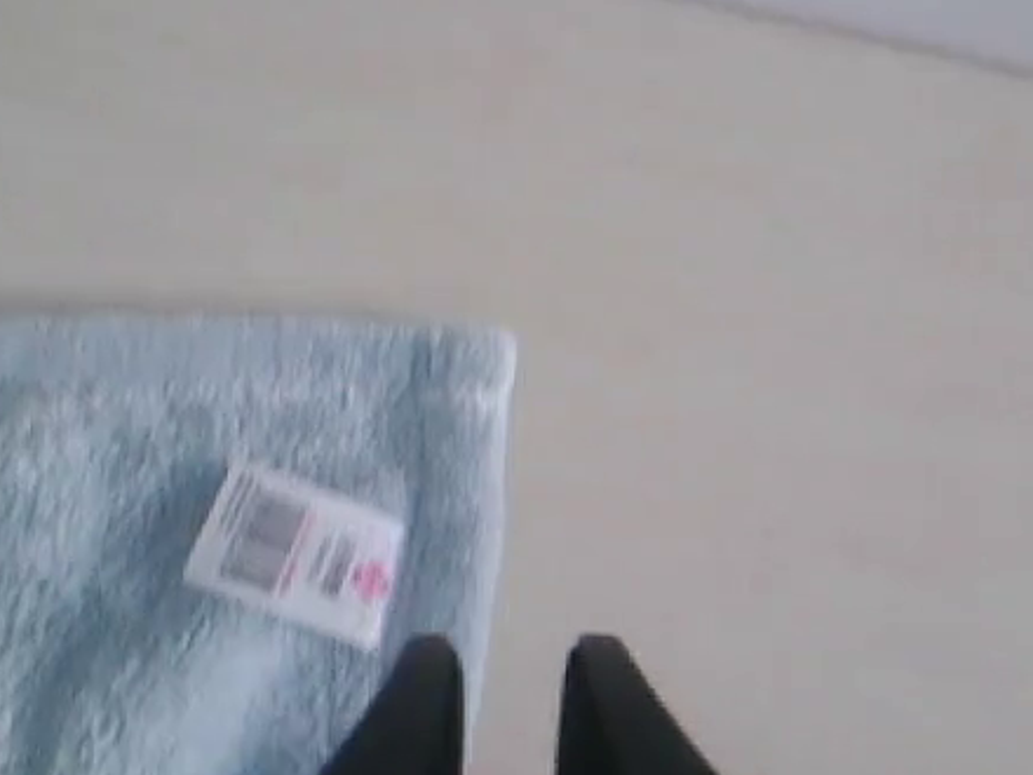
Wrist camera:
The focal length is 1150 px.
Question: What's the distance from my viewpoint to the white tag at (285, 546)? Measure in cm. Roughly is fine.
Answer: It's roughly 26 centimeters from the lens.

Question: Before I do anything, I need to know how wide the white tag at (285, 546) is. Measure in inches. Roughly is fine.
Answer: 1 inch, roughly.

